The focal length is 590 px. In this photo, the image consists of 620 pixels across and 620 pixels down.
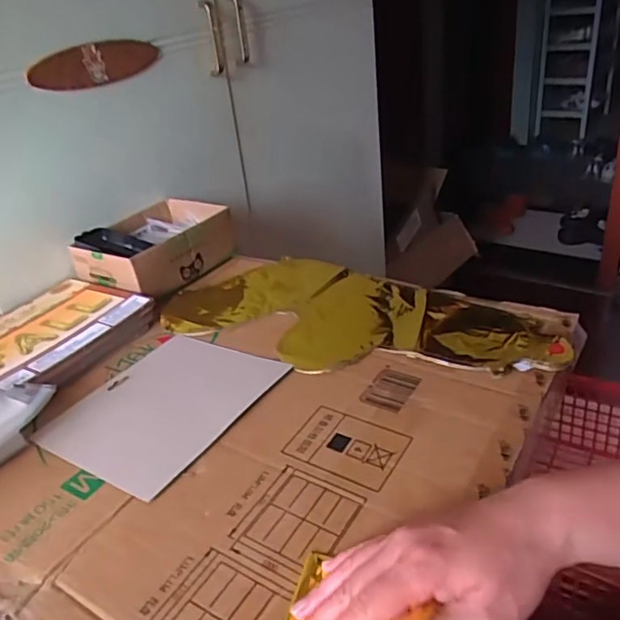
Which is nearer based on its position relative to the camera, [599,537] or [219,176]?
[599,537]

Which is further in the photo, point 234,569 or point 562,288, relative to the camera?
point 562,288

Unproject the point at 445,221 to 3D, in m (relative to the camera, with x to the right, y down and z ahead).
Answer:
(0.493, -0.322, 2.128)

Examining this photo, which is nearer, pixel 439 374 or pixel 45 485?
pixel 45 485

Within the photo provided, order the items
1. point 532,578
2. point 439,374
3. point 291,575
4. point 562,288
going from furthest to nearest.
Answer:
point 562,288 → point 439,374 → point 291,575 → point 532,578

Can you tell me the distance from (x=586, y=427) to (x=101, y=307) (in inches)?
31.27

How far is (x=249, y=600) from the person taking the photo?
0.378m

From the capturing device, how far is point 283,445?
494mm

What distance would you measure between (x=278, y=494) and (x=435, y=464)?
0.418 ft

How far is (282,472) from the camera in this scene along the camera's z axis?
46.8 centimetres

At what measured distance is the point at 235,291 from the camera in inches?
29.51

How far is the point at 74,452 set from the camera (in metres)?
0.522

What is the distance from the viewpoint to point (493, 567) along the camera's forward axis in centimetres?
30.0

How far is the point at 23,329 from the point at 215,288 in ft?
0.758

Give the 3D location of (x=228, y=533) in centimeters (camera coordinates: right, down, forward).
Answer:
(-5.9, 16.2, 42.4)

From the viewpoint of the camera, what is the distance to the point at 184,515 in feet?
1.441

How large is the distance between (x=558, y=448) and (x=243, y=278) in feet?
2.109

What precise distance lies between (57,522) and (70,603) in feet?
0.251

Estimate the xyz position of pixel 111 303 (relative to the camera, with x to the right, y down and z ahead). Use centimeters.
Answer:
(-23.6, -0.7, 69.5)

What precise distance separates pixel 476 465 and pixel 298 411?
158mm

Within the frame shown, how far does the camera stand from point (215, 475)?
1.549 ft

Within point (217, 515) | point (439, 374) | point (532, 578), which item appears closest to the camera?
point (532, 578)

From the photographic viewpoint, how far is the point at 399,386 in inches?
21.63
